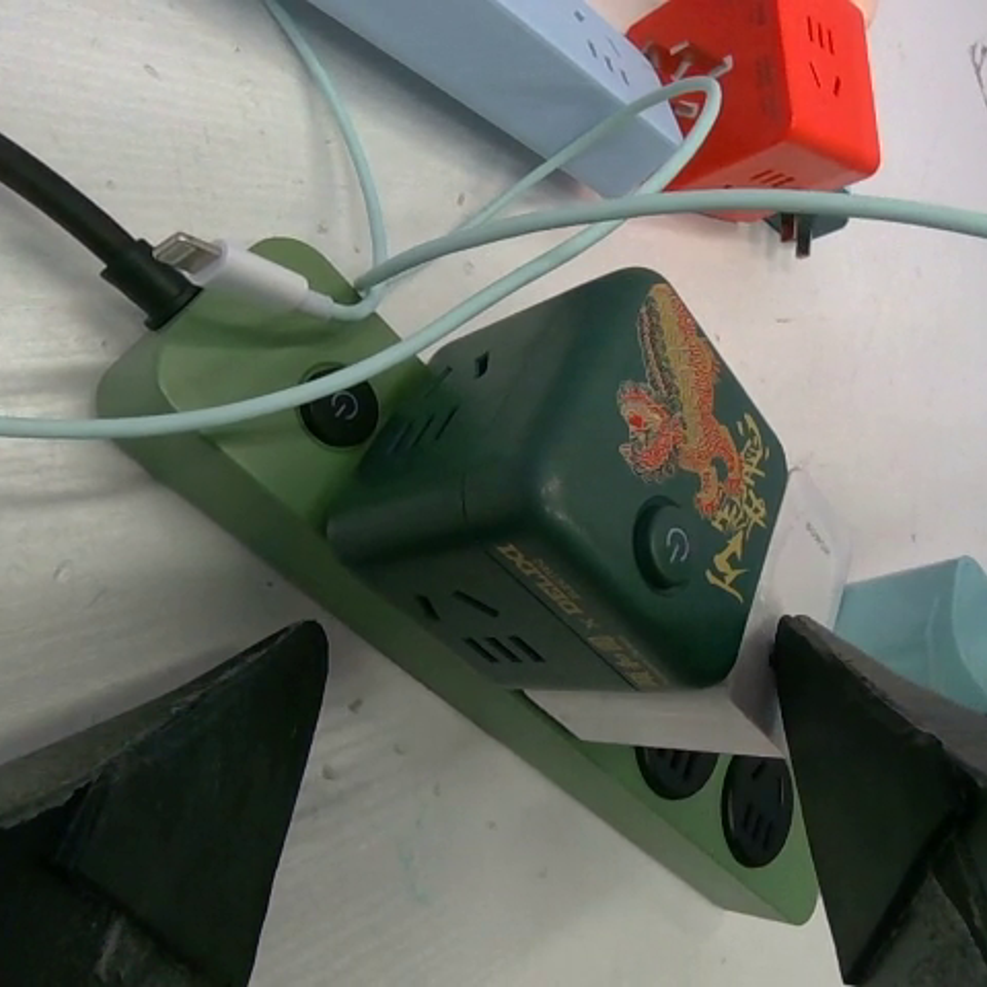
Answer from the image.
Operator check: the red cube socket at (788, 60) left or right of TCP?
Answer: right
Determine the axial distance between the fingertips and the red cube socket at (788, 60). Measure in inches.
Answer: about 7 inches
Estimate the left/right move needed to align the gripper with the green power strip at (262, 478). Measure in inches.
Answer: 2 inches left
